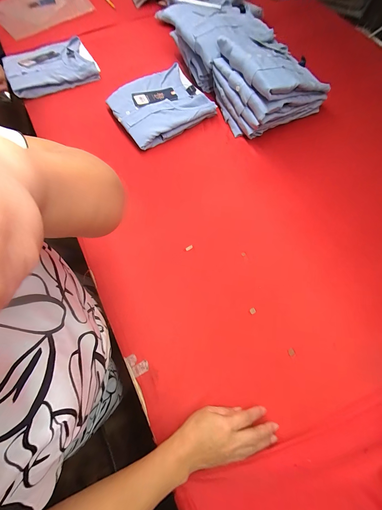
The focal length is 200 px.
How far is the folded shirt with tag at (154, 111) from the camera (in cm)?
60.1
